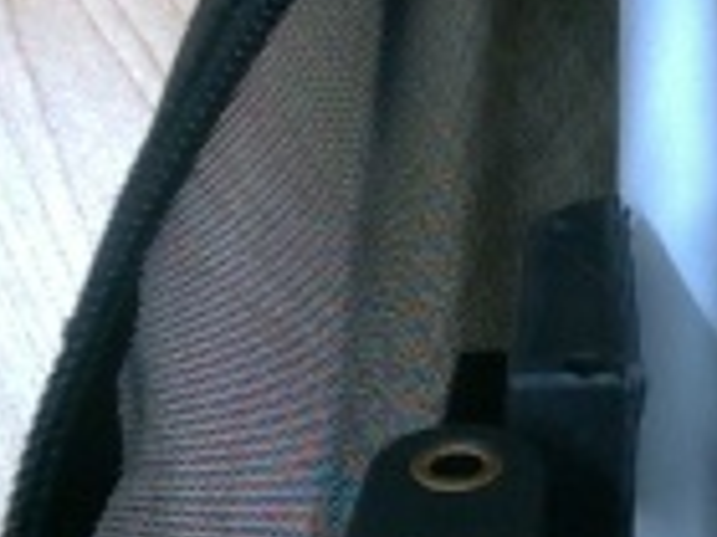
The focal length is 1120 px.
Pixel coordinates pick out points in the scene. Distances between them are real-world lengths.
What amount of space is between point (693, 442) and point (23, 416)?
101mm

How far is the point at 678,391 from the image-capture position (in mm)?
92

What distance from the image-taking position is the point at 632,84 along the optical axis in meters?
0.115

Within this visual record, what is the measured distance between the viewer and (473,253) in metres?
0.152

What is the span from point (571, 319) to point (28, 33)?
11.7 cm

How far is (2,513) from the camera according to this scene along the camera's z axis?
0.520 feet

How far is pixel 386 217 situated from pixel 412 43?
2.5 cm

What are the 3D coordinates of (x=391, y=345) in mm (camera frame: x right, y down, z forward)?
(5, 10, 152)

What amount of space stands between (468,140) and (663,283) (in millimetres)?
62

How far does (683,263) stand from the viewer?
9.8 centimetres

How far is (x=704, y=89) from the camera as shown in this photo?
11.1cm

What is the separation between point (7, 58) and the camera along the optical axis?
172 millimetres

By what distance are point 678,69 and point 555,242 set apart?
0.032 meters

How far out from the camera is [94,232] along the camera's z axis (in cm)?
16.4

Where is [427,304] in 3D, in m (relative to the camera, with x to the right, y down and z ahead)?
(0.010, 0.005, 0.152)

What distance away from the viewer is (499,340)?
0.148 m

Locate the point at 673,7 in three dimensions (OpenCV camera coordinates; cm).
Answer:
(3.5, -2.9, 11.9)

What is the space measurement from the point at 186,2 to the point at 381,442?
0.070 metres
